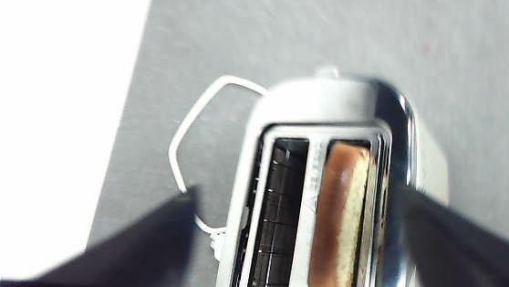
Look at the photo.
<question>Tell me whether the jaws would still fall short of the bread once pushed 0.082m along their axis. Return a boolean.</question>
<answer>true</answer>
<question>In end-effector terms, how much left/right and up/down until the tool tip points at the bread in meters?</question>
<answer>right by 0.027m / down by 0.084m</answer>
